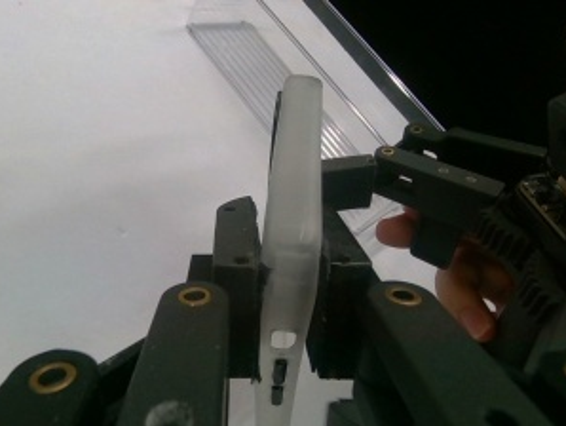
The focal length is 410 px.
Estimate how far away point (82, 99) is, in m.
0.279
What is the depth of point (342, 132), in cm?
40.4
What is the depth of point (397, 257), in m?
0.345
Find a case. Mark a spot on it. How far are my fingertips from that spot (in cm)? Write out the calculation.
Where the fingertips would meet: pixel (267, 252), depth ≈ 11.2 cm
Case: pixel (291, 208), depth ≈ 8.3 cm
Ahead = object depth − fingertip depth = 8.3 − 11.2 = -2.9 cm
Right of the fingertips ≈ 0.2 cm
Down from the fingertips ≈ -1.1 cm
Total distance = √(ahead² + right² + down²) = √((-2.9)² + 0.2² + (-1.1)²) = 3.1 cm
